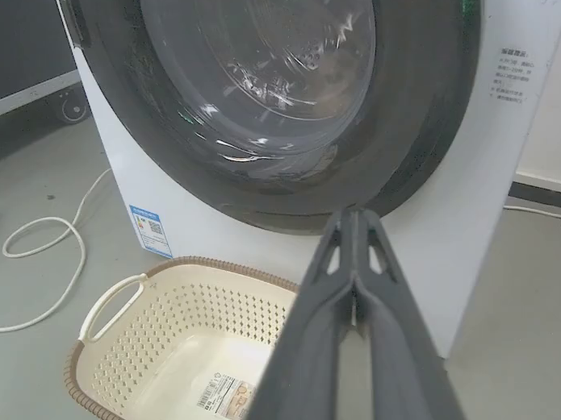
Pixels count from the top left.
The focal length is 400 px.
Find the distance between pixel x=232, y=285 and pixel x=362, y=160. Measure in centimetres. No need to be exact. Tell me briefly.
=> 32 cm
what is the distance from camera to pixel x=550, y=219 minus the distance to pixel x=494, y=398
Measure in centimetres. No need to be exact. Answer in a sentence.
=> I'd say 30 cm.
How far does pixel x=362, y=160 lie from the point of view of this shot, in centimetres? No need to be exact. Tell me briefly.
=> Roughly 41 cm from the viewpoint.
Next: pixel x=451, y=60 or pixel x=344, y=90, which is closer to the camera? Answer in a sentence.
=> That's pixel x=451, y=60.
Report the point-to-point distance between pixel x=149, y=277 and pixel x=550, y=219. Measure in centimetres. No need to be exact. Tell me briefly.
=> approx 88 cm
Report the depth value at pixel x=232, y=285. Measure in centimetres. No need to be exact. Tell me briefly.
=> Roughly 63 cm.
Report the depth value at pixel x=149, y=277. Measure in centimetres. No need to be exact. Answer in a sentence.
=> Pixel x=149, y=277 sits about 61 cm away.
Please give distance of pixel x=451, y=60 from pixel x=344, y=90. Measure in centimetres. No need to be exact. Tell me briefly.
=> 17 cm
